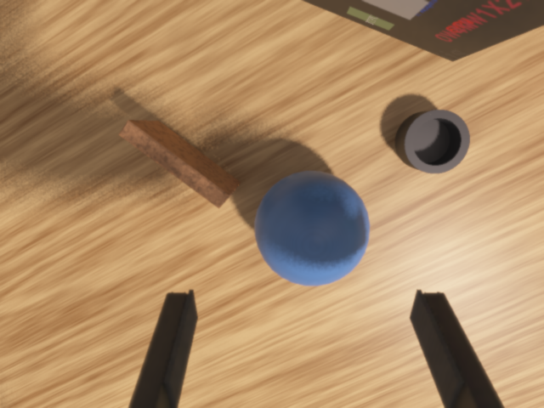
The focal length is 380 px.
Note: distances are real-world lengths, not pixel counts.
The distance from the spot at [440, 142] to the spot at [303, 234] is 97 millimetres.
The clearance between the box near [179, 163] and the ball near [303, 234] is 15 millimetres.
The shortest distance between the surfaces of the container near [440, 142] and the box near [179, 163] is 87 millimetres.
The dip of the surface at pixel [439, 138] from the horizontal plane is 0°.
